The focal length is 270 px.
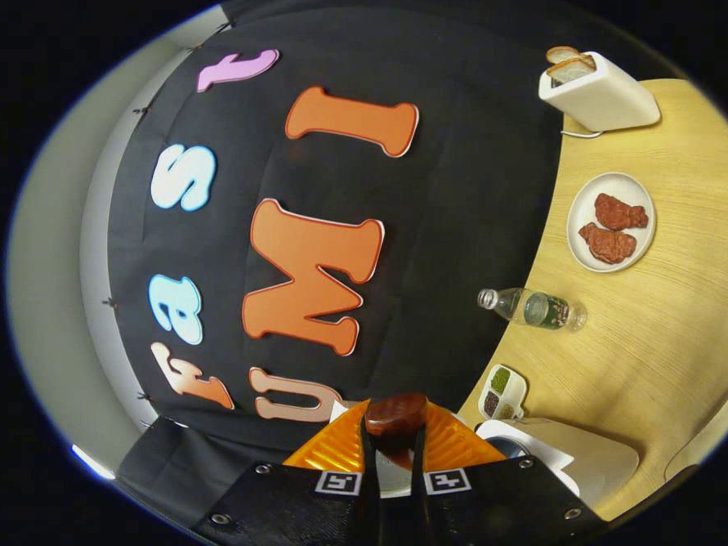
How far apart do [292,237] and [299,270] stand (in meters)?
0.09

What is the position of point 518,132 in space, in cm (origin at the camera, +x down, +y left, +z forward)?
(-40.5, -36.8, 47.7)

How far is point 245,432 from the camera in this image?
790 mm

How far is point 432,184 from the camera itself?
1.747 feet

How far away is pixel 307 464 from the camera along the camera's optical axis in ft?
0.22

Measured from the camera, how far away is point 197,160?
1.706 ft

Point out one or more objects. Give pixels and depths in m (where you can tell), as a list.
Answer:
- seasoning dish (502, 390): 0.523 m
- wooden table (665, 343)
- small bottle (534, 307): 0.338 m

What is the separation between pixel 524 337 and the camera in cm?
52.9

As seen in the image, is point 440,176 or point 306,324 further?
point 306,324

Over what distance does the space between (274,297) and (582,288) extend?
67.5 centimetres

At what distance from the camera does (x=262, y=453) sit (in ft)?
2.52

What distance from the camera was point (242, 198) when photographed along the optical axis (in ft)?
1.80

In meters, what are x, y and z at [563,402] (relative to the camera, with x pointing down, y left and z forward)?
(0.275, -0.367, 0.324)

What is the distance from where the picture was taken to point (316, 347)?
0.65m

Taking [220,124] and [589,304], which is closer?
[589,304]

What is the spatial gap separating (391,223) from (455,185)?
175 mm

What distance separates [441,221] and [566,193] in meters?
0.32
